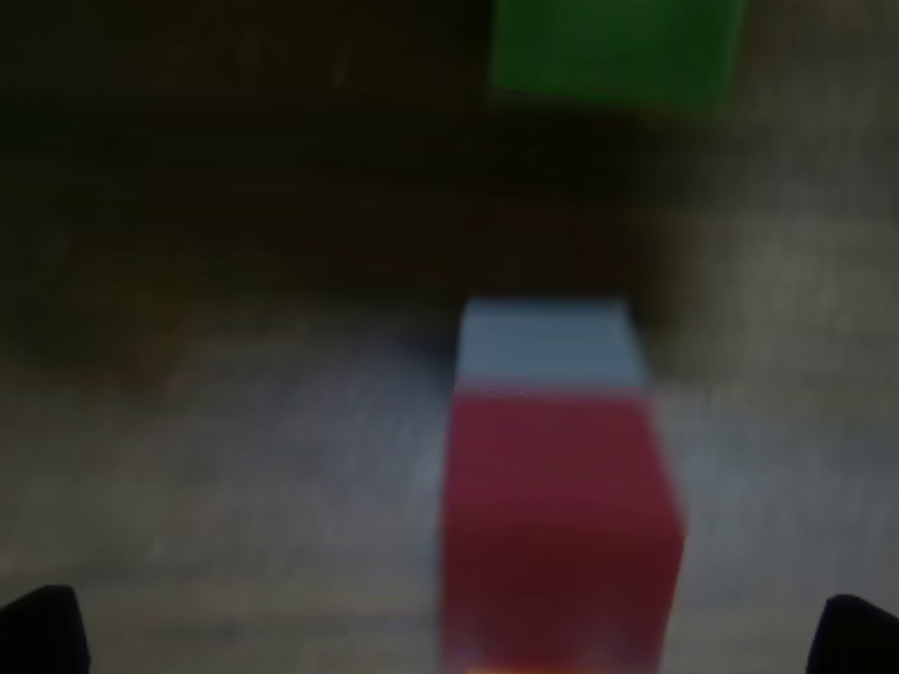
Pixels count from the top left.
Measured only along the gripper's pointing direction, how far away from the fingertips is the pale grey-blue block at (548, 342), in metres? About 0.029 m
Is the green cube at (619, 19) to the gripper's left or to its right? Right
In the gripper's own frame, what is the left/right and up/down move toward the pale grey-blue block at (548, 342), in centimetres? Right by 1.4 cm, up by 2.8 cm
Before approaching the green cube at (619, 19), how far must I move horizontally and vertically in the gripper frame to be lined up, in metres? Right by 0.018 m, up by 0.071 m
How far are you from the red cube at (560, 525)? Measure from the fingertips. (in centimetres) About 3.0 cm
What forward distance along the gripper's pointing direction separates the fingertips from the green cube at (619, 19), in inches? About 0.7 in
